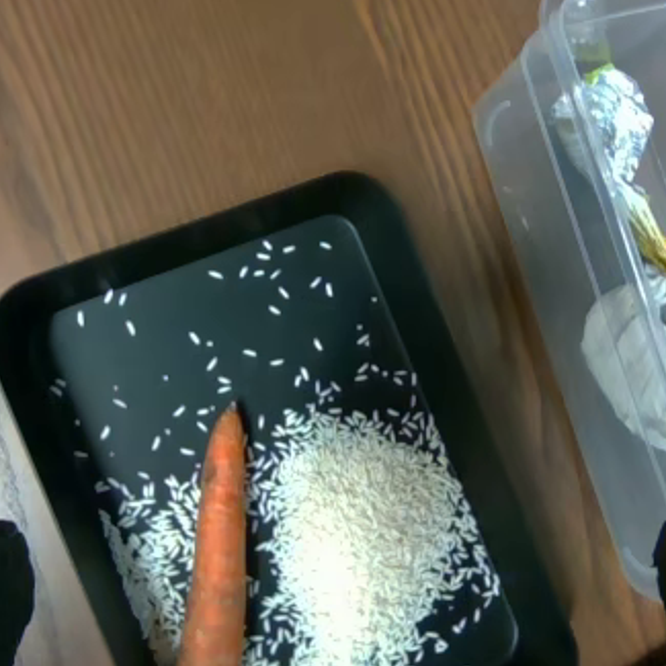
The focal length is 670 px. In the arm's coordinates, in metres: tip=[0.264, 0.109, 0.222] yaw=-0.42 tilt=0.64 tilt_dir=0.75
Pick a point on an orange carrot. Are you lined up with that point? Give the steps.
Orange carrot: pixel (216, 611)
Spot straight below the gripper: (201, 445)
Error right in the picture ≈ 0.007 m
Error up in the picture ≈ -0.071 m
Picture right, in the arm's axes = (cos(yaw), sin(yaw)) = (cos(-0.42), sin(-0.42)) = (0.913, -0.408)
Picture up, in the arm's axes = (-sin(yaw), cos(yaw)) = (0.408, 0.913)
Move = error right × picture right + error up × picture up = 0.007 × (0.913, -0.408) + (-0.071) × (0.408, 0.913) = (-0.023, -0.068) m
New position = tip + move = (0.264, 0.109) + (-0.023, -0.068) = (0.241, 0.041) m
Distance to move = √((-0.023)² + (-0.068)²) = 0.072 m
Lined up (within 0.02 m)? 0.072 ≥ 0.02, so no
